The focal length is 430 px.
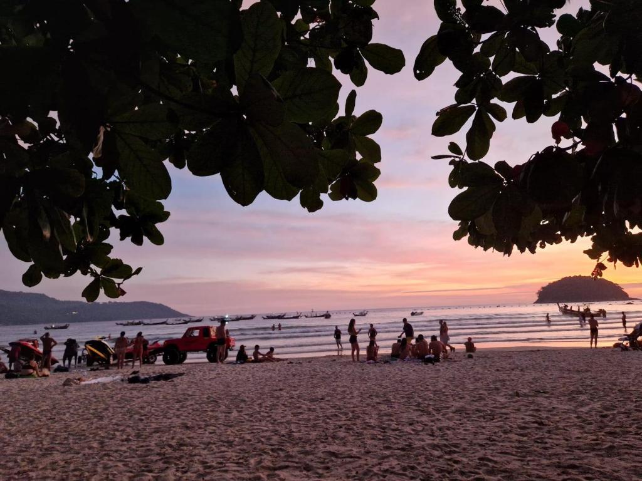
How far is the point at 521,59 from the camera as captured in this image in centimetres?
161

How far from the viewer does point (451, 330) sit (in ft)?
153

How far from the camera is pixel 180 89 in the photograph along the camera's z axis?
65.6 inches

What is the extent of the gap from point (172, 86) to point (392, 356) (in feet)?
50.7

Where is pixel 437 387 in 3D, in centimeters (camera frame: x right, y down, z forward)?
(254, 321, 941)

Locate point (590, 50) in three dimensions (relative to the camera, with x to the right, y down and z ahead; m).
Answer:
(0.73, -0.52, 1.17)

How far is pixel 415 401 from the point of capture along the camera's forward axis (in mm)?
7945

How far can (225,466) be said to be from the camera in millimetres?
4898

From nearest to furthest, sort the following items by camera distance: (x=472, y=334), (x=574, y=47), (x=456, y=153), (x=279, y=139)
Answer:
(x=279, y=139) < (x=574, y=47) < (x=456, y=153) < (x=472, y=334)

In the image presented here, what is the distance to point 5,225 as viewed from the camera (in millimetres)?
1382

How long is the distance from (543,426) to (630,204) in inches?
242

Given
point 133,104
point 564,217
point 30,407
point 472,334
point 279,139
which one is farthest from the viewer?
point 472,334

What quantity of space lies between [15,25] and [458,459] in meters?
5.22

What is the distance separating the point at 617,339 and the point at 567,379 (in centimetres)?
2255

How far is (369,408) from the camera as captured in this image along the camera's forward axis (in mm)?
7555

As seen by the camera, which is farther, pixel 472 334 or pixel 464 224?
pixel 472 334

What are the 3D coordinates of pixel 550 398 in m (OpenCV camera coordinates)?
(4.18, 2.89, 7.89)

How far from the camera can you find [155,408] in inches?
334

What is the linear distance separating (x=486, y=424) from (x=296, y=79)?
651 centimetres

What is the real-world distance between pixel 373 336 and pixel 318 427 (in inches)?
395

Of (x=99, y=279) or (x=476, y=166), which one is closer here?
(x=476, y=166)

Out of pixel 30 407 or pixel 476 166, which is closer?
pixel 476 166

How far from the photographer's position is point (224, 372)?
46.4 ft
